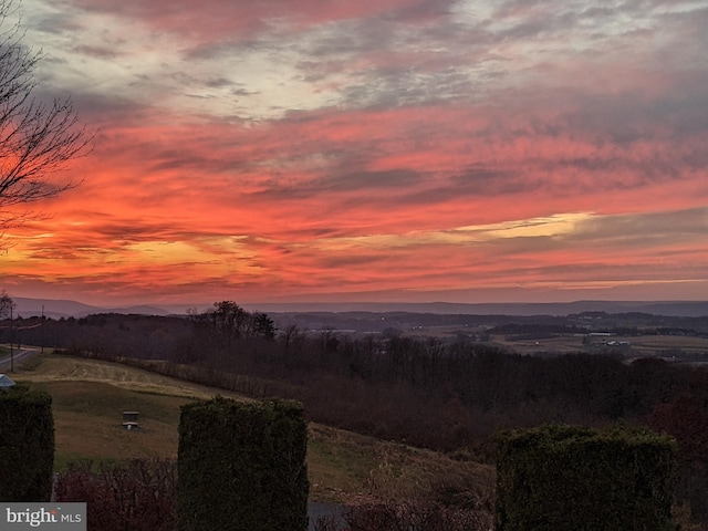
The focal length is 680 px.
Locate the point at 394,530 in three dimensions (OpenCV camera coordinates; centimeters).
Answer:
(56, 371, 946)

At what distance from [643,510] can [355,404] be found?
5726 cm

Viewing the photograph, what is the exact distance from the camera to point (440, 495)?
21609 mm

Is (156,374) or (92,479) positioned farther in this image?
(156,374)

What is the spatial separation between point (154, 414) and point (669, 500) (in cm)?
3748

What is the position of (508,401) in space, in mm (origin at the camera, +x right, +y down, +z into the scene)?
(17527, 15391, 76812)

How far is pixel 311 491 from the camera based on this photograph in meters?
24.1

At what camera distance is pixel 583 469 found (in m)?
6.53

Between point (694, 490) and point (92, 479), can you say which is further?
point (694, 490)

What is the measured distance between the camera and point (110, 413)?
128ft

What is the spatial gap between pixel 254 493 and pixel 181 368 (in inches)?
2470

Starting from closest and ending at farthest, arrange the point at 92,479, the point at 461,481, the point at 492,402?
1. the point at 92,479
2. the point at 461,481
3. the point at 492,402

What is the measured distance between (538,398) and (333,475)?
1955 inches

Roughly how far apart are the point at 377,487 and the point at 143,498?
19.0 m

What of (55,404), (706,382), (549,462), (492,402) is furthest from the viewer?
(492,402)

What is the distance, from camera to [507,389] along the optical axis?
7950 centimetres

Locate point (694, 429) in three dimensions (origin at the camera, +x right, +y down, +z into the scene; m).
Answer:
(17.73, 8.56, 35.25)

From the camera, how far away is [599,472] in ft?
21.3

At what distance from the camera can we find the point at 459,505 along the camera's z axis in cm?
1905

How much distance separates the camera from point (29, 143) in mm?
11742

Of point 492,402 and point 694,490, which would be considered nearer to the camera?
point 694,490

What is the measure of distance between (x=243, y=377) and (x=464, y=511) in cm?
6021

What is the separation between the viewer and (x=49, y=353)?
75125mm
